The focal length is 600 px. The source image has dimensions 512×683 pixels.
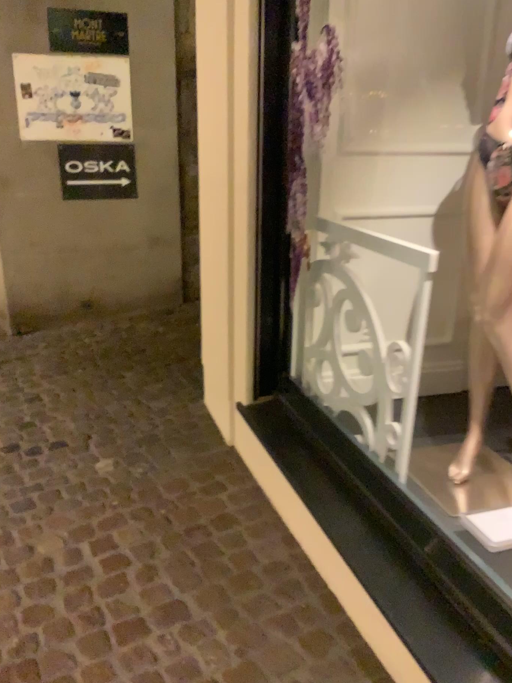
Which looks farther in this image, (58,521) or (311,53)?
(58,521)

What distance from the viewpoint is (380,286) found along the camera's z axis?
2433 millimetres

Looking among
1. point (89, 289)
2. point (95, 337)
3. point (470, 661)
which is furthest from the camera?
point (89, 289)

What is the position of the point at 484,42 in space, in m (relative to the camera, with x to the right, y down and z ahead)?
(0.84, -1.10, 2.22)

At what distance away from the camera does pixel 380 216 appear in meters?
2.33

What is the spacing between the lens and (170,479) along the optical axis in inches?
99.3

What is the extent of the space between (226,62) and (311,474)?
1.56 metres

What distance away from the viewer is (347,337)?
233 cm

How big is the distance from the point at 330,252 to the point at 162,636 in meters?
1.35

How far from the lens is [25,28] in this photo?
13.3 feet

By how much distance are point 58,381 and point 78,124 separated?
1.97 metres

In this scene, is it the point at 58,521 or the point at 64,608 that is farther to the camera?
the point at 58,521

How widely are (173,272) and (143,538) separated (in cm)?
311

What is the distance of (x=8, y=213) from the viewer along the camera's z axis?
4370 millimetres

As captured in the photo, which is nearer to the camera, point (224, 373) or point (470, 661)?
point (470, 661)

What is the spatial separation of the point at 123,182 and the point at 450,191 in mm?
2917

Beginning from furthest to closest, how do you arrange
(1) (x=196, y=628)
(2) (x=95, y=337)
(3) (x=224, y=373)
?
(2) (x=95, y=337) → (3) (x=224, y=373) → (1) (x=196, y=628)

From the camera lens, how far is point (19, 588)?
1917 mm

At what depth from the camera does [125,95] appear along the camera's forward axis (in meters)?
4.41

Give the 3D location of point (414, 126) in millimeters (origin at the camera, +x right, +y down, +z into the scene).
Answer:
(593, -803, 2250)

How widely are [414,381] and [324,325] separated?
575mm

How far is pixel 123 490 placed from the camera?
2.44 metres

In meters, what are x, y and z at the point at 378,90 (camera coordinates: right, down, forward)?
(0.44, -0.90, 2.16)
